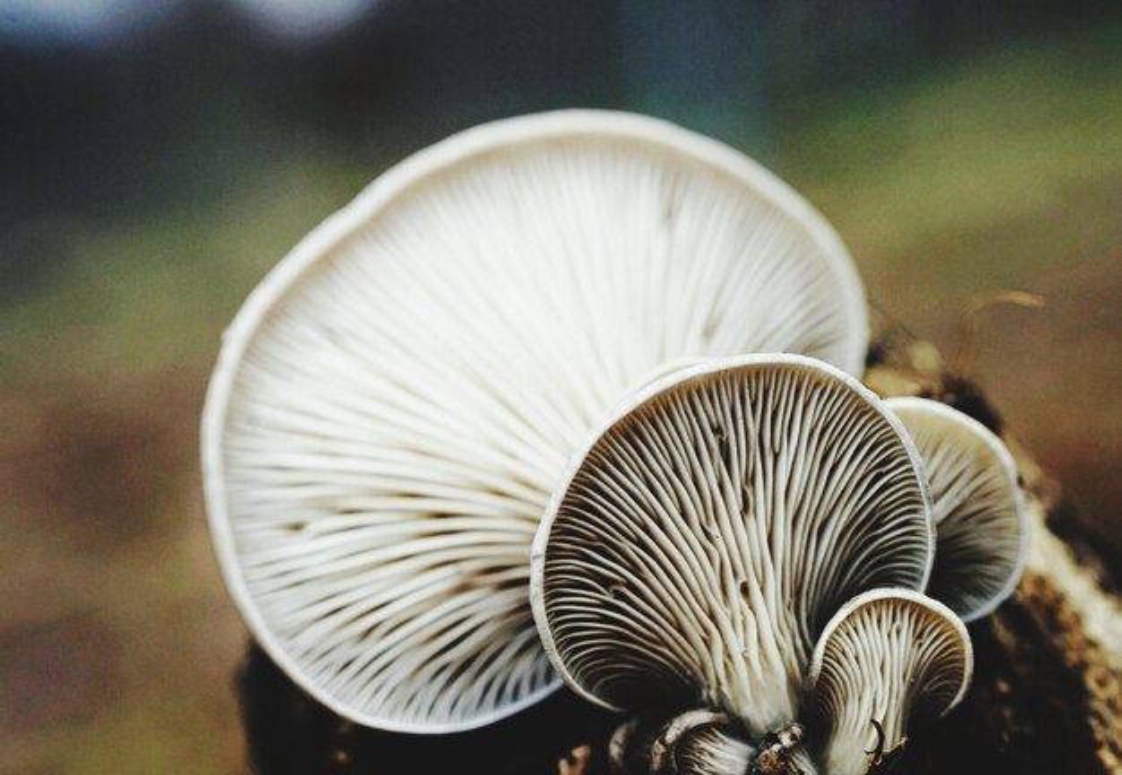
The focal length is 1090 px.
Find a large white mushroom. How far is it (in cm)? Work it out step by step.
Location: (483, 391)
Edges: (251, 628), (724, 149)
Size in pixels = sqrt((724 - 251)^2 + (628 - 149)^2) = 673 px
Actual size ≈ 7.8 cm
Depth = focal length * actual size / size in pixels = 1090 * 7.8 / 673 = 12.6 cm
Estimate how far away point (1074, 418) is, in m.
0.169
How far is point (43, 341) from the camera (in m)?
0.152
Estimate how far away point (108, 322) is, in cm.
16.0
